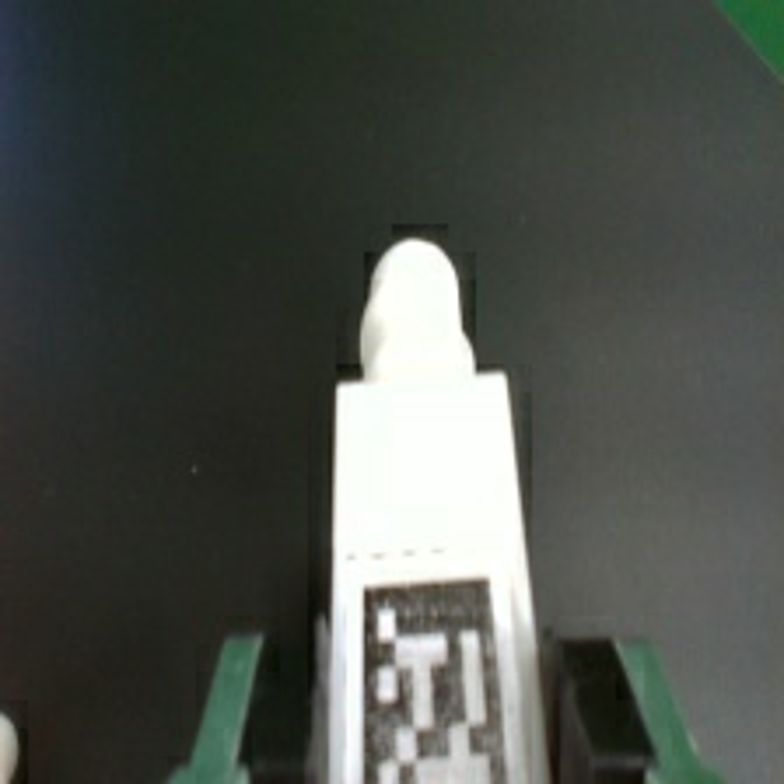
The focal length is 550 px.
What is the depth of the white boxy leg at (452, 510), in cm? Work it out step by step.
True span ≈ 2.5 cm
Opposite edges: (334, 510), (519, 510)
Apparent span = 519 - 334 = 185 px
Distance from the camera = focal length × true span / apparent span = 550 × 2.5 / 185 = 7.4 cm
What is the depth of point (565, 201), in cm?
15.7
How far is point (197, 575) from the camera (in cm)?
11.8
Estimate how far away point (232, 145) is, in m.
0.17
